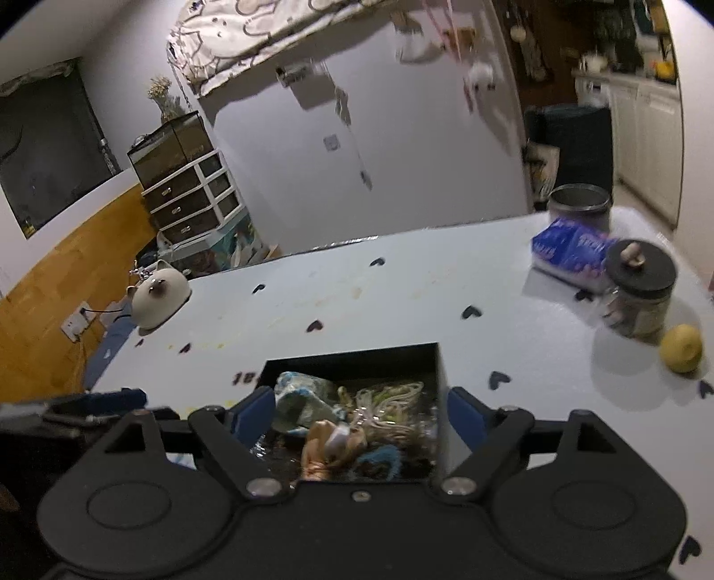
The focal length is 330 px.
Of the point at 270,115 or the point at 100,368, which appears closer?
the point at 100,368

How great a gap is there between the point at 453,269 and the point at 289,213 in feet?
3.398

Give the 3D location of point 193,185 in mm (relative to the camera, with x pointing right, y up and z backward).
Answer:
(-663, 482, -1102)

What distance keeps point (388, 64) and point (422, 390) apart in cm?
107.9

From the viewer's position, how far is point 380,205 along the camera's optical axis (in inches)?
49.85

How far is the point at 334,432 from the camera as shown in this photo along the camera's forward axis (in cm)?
28.1

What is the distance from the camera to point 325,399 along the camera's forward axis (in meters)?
0.329

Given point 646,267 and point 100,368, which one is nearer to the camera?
point 646,267

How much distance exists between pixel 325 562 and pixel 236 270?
84.5cm

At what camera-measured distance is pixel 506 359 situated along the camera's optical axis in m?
0.354

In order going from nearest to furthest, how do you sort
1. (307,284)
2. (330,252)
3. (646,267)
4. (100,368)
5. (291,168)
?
(646,267) → (307,284) → (330,252) → (100,368) → (291,168)

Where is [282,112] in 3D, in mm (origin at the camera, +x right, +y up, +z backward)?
(-309, 749, -1077)

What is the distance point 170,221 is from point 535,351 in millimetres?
1401

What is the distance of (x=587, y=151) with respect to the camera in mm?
961

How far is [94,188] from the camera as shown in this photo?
1.152m

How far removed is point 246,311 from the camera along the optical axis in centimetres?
62.7

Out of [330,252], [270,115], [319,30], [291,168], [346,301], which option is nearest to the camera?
[346,301]

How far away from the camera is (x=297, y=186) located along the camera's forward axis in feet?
4.221

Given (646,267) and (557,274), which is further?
(557,274)

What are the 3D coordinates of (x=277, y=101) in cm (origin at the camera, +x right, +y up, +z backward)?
(-32.5, 78.4, -104.7)

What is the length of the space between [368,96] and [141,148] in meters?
0.949

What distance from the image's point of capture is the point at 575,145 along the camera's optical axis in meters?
0.955

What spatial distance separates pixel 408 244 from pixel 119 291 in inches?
53.43
